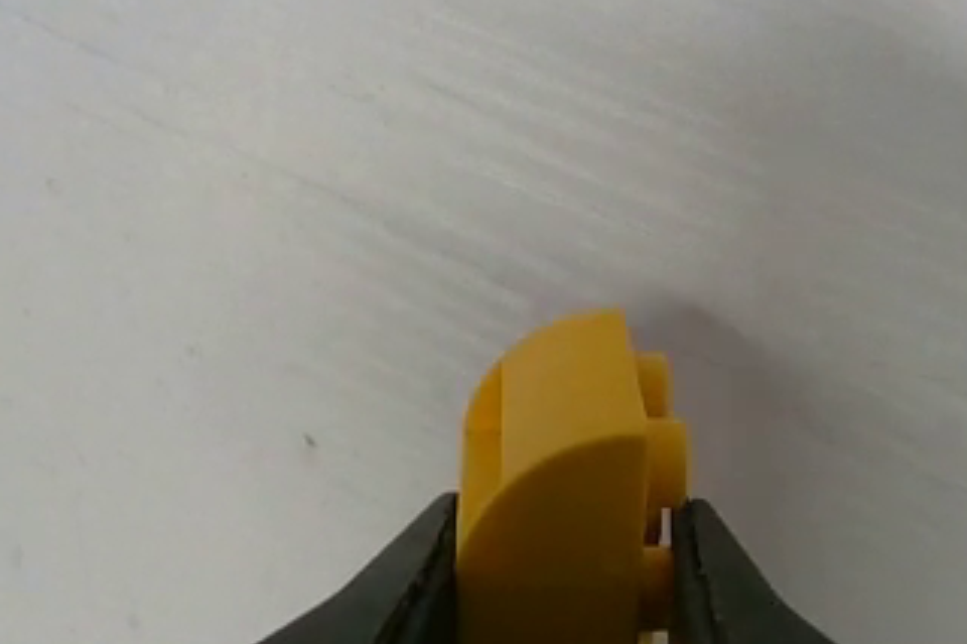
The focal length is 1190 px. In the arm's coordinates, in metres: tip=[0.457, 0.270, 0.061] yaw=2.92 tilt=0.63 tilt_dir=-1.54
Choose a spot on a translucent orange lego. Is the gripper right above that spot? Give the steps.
Translucent orange lego: pixel (575, 448)
Spot straight below the gripper: (576, 524)
Gap right in the picture ≈ 0.005 m
Gap up in the picture ≈ 0.019 m
Picture right, in the arm's axes = (cos(yaw), sin(yaw)) = (cos(2.92), sin(2.92)) = (-0.976, 0.220)
Picture up, in the arm's axes = (-sin(yaw), cos(yaw)) = (-0.220, -0.976)
Move = gap right * picture right + gap up * picture up = 0.005 * (-0.976, 0.220) + 0.019 * (-0.220, -0.976) = (-0.009, -0.017) m
New position = tip + move = (0.457, 0.270) + (-0.009, -0.017) = (0.448, 0.253) m
Length of the move = sqrt((-0.009)^2 + (-0.017)^2) = 0.019 m
Lined up (within 0.02 m)? 0.019 < 0.02, so yes
